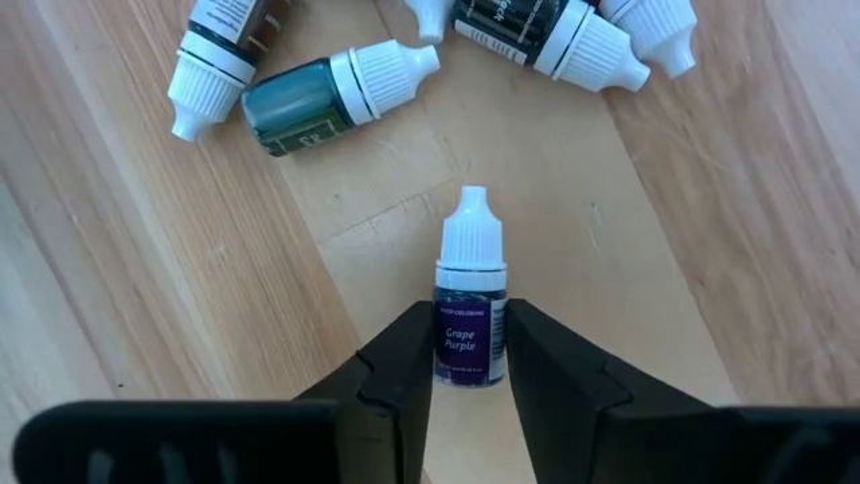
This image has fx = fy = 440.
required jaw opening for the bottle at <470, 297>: 1.7 centimetres
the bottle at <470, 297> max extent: 4.8 centimetres
